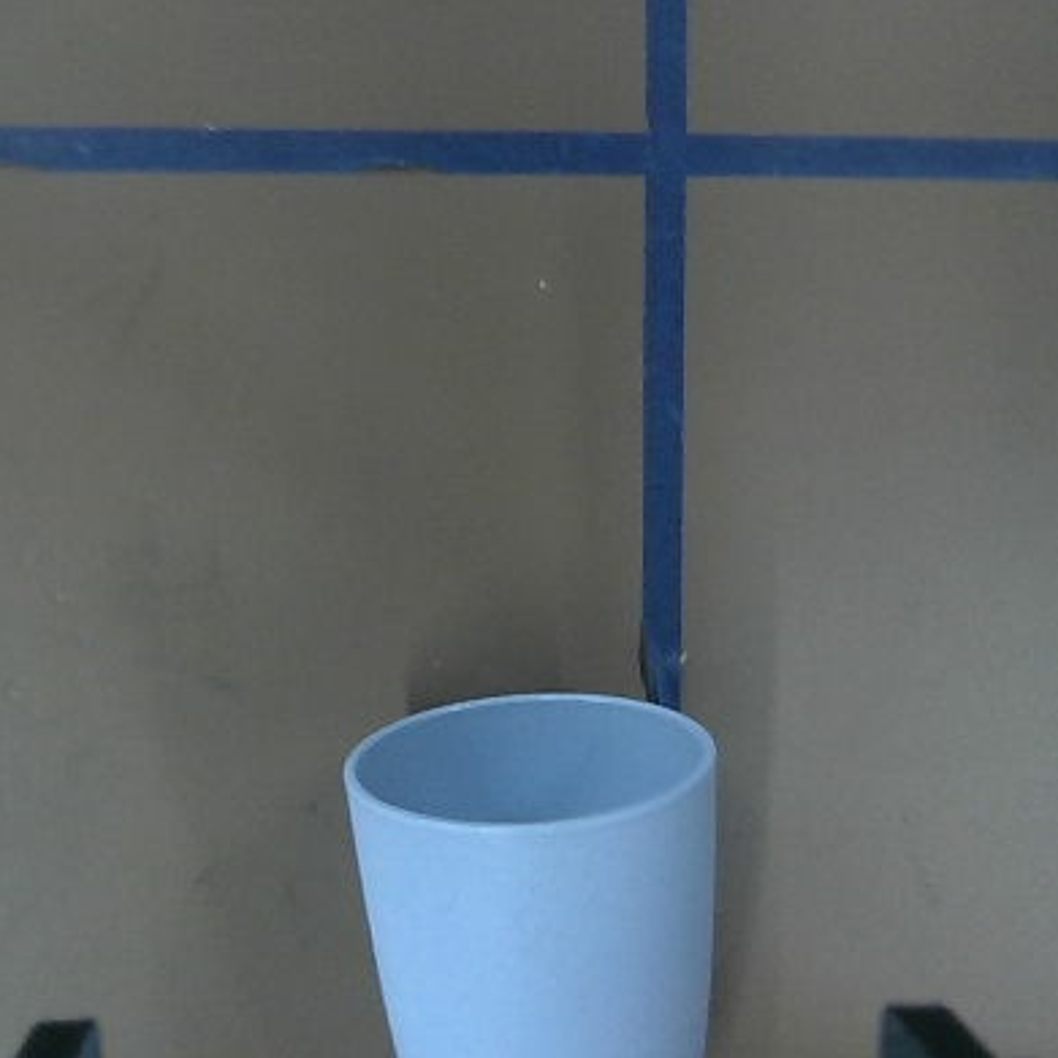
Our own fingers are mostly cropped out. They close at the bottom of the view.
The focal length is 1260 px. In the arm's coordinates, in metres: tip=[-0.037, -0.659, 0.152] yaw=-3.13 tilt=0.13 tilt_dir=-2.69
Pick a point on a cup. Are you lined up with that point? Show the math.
Cup: pixel (609, 861)
Going straight down, the gripper lands at: (400, 859)
Gap right in the image ≈ 0.038 m
Gap up in the image ≈ 0.002 m
Image right, in the arm's axes = (cos(yaw), sin(yaw)) = (cos(-3.13), sin(-3.13)) = (-1.000, -0.012)
Image up, in the arm's axes = (-sin(yaw), cos(yaw)) = (0.012, -1.000)
Move = gap right · image right + gap up · image up = 0.038 · (-1.000, -0.012) + 0.002 · (0.012, -1.000) = (-0.038, -0.002) m
Goal = tip + move = (-0.037, -0.659) + (-0.038, -0.002) = (-0.075, -0.661) m
Distance to move = √((-0.038)² + (-0.002)²) = 0.038 m
Lined up (within 0.02 m)? 0.038 ≥ 0.02, so no
